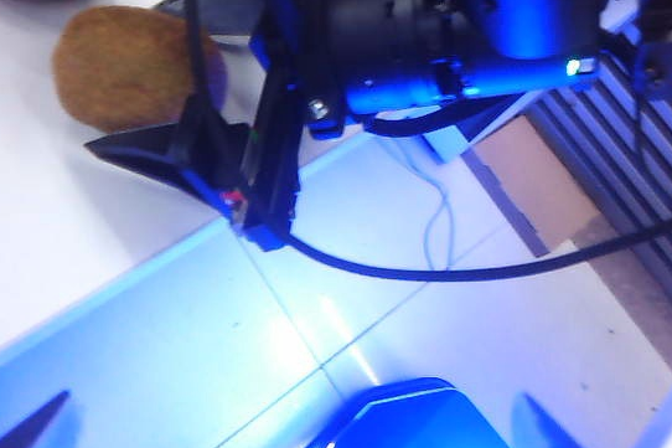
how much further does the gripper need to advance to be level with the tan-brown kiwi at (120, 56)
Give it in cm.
About 15.7 cm
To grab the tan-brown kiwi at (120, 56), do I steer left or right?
Left
